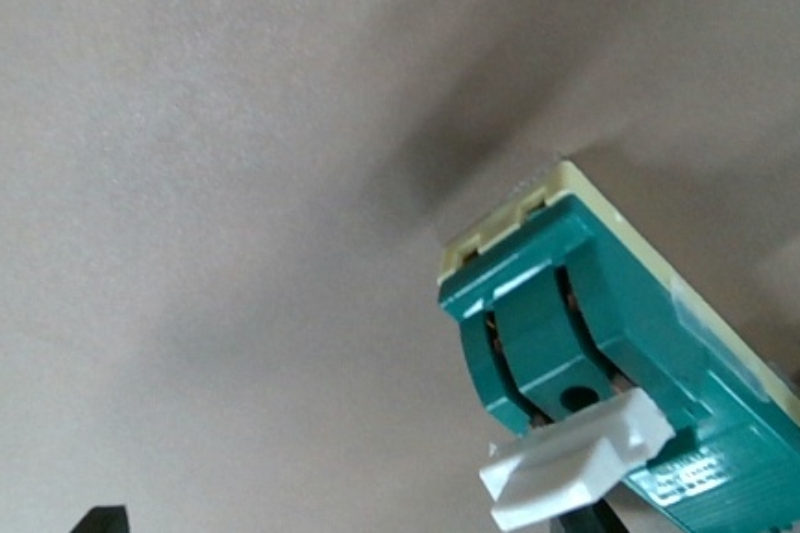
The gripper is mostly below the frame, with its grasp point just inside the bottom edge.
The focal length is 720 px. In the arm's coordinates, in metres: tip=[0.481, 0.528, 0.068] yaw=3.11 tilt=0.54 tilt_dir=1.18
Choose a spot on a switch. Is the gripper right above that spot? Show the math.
Switch: pixel (634, 363)
Spot straight below the gripper: (397, 318)
Gap right in the picture ≈ 0.060 m
Gap up in the picture ≈ 0.034 m (measured parallel to the ground, though from here the point appears below the landing spot)
Picture right, in the arm's axes = (cos(yaw), sin(yaw)) = (cos(3.11), sin(3.11)) = (-1.000, 0.032)
Picture up, in the arm's axes = (-sin(yaw), cos(yaw)) = (-0.032, -1.000)
Move = gap right × picture right + gap up × picture up = 0.060 × (-1.000, 0.032) + 0.034 × (-0.032, -1.000) = (-0.061, -0.032) m
New position = tip + move = (0.481, 0.528) + (-0.061, -0.032) = (0.420, 0.496) m
Length of the move = √((-0.061)² + (-0.032)²) = 0.069 m
Lined up (within 0.02 m)? 0.069 ≥ 0.02, so no
